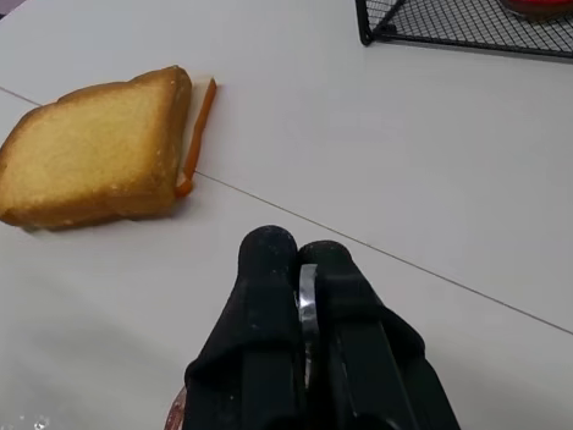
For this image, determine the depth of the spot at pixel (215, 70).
approx. 380 millimeters
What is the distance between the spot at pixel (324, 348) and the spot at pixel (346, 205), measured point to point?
approx. 200 millimeters
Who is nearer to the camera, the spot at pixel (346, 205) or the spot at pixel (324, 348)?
the spot at pixel (324, 348)
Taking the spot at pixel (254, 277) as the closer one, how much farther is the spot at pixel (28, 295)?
approx. 201 millimeters
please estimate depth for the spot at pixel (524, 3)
approx. 315 millimeters
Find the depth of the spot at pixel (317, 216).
approx. 265 millimeters
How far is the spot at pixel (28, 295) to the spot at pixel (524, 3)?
approx. 354 millimeters
